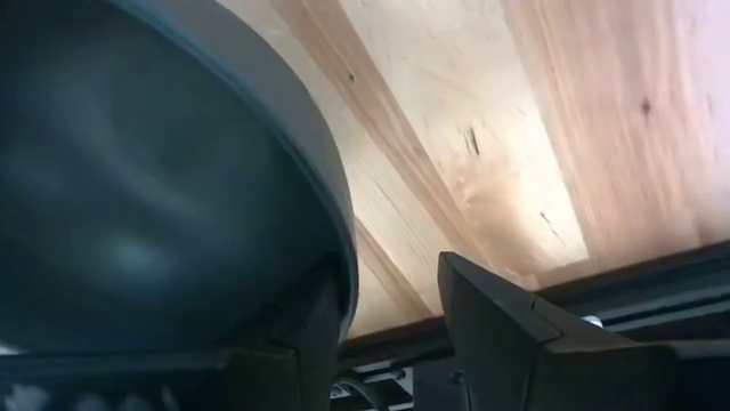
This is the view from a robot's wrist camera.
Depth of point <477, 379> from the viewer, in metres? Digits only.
0.082
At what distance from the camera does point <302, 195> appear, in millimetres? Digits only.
111
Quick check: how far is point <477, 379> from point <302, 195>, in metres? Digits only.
0.067
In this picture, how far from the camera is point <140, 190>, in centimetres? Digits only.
12.5
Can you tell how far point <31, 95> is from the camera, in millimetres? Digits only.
101
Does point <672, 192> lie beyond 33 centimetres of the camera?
no
